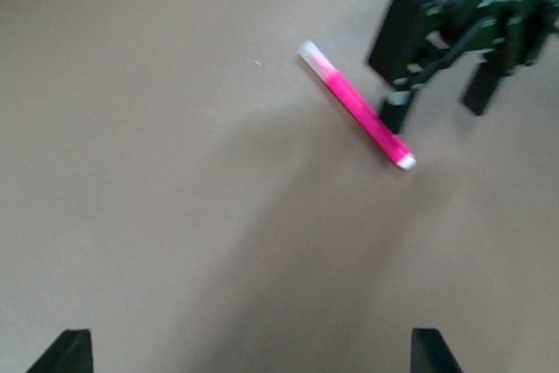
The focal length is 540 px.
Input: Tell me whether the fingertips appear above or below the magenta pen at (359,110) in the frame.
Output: below
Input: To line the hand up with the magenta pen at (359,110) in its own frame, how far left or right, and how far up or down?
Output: 2.8 inches right; 2.3 inches up
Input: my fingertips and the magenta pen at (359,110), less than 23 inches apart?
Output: yes
